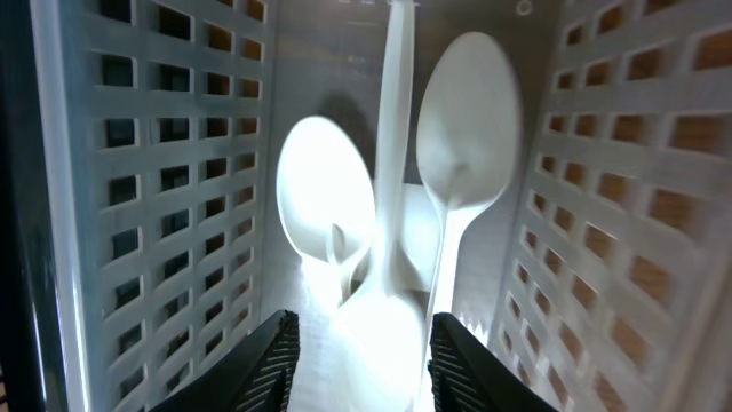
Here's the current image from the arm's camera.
how much left or right till im lined up with the spoon seen at 469,126
Answer:
Right: 3.8 cm.
How far ahead of the fingertips, in the direction they point, is the spoon seen at 469,126?
Answer:
6.1 cm.
